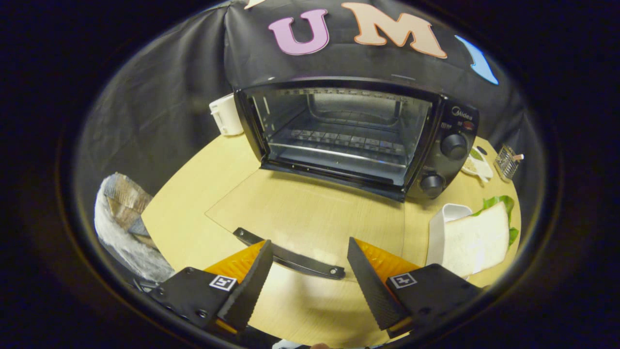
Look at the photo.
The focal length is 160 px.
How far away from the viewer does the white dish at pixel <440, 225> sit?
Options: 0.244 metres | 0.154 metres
0.154 metres

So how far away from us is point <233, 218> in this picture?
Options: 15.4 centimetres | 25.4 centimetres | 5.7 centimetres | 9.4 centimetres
25.4 centimetres

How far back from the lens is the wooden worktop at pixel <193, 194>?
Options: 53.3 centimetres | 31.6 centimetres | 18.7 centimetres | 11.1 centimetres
31.6 centimetres

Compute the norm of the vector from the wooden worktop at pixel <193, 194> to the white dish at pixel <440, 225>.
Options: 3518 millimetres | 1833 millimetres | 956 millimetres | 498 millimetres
498 millimetres

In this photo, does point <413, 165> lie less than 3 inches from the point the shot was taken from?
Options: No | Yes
No

